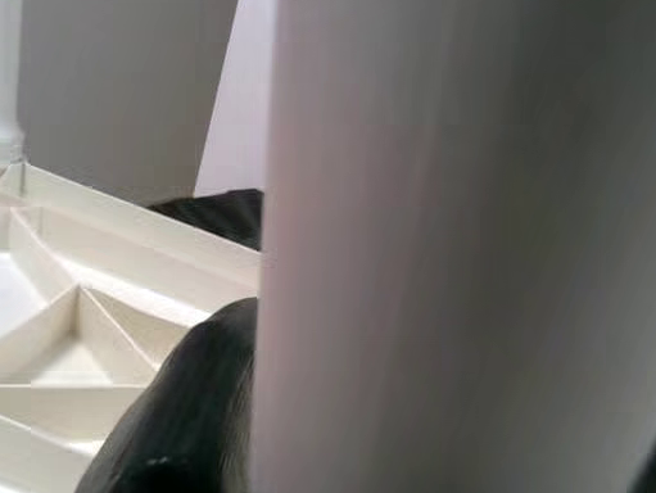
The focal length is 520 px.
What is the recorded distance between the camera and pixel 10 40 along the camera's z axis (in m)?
0.454

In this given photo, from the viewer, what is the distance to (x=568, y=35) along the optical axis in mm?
41

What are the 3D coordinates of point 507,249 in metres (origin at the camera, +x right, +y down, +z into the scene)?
(0.017, 0.000, 0.047)

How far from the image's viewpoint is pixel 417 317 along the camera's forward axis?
5.3 centimetres

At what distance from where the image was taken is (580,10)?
0.041m

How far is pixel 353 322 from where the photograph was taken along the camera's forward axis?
0.056 metres

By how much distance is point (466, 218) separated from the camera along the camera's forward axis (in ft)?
0.155

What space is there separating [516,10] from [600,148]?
0.014m

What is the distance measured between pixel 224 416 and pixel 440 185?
0.039 metres

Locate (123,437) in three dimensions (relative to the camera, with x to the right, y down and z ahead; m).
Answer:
(-0.024, 0.023, 0.062)

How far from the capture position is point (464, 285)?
5.0cm

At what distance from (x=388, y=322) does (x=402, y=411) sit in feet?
0.036

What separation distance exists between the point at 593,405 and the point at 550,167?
29mm

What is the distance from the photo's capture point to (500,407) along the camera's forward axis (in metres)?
0.054

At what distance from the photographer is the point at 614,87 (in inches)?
1.66

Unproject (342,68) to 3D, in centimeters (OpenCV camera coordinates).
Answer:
(0.1, -1.6, 4.8)
